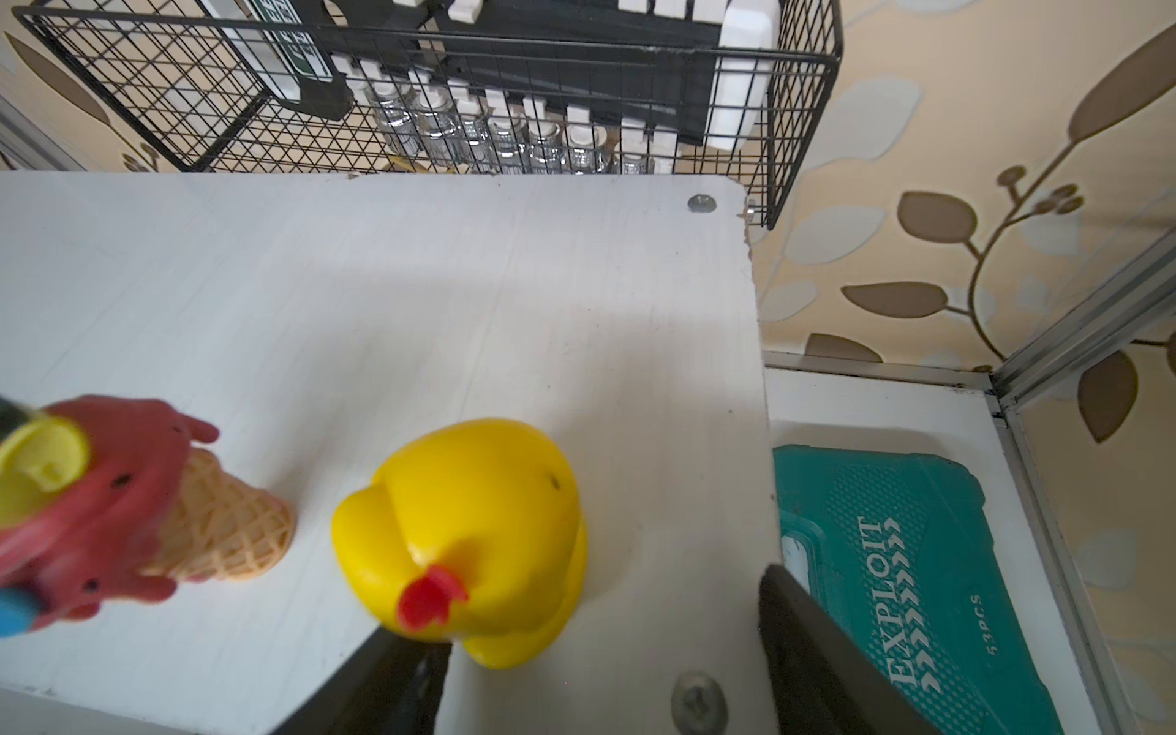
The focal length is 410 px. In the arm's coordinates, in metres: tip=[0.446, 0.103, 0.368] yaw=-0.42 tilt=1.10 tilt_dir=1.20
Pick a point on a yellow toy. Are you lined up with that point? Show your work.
Yellow toy: pixel (470, 508)
Spot straight below the gripper: (602, 602)
Offset right in the image ≈ -0.017 m
Offset up in the image ≈ 0.006 m
Image right, in the arm's axes = (cos(yaw), sin(yaw)) = (cos(-0.42), sin(-0.42)) = (0.913, -0.408)
Image up, in the arm's axes = (-sin(yaw), cos(yaw)) = (0.408, 0.913)
Move = offset right × image right + offset up × image up = -0.017 × (0.913, -0.408) + 0.006 × (0.408, 0.913) = (-0.013, 0.012) m
New position = tip + move = (0.446, 0.103) + (-0.013, 0.012) = (0.433, 0.115) m
Length of the move = √((-0.013)² + 0.012²) = 0.018 m
Lined up (within 0.02 m)? 0.018 < 0.02, so yes
